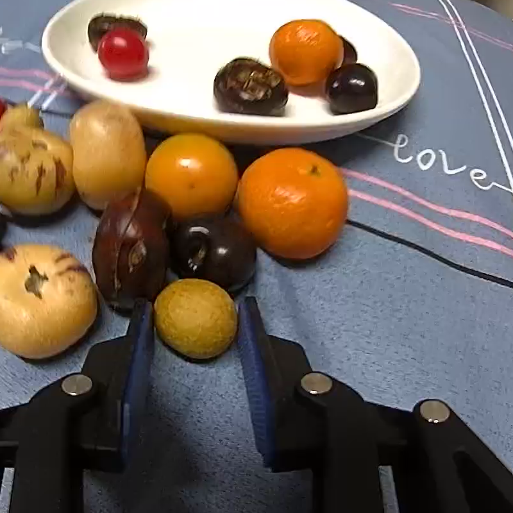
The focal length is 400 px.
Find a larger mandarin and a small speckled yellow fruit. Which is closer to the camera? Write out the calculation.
Larger mandarin: at (292, 202), depth ≈ 13.8 cm
Small speckled yellow fruit: at (195, 319), depth ≈ 11.7 cm
Comparison: 11.7 < 13.8
Closer to the camera: small speckled yellow fruit
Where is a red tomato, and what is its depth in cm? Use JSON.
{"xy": [122, 52], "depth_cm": 21.8}
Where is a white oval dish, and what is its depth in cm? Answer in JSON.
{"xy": [331, 2], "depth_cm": 29.8}
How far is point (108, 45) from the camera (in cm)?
21.8
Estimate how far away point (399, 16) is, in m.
0.34
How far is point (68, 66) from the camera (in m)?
0.22
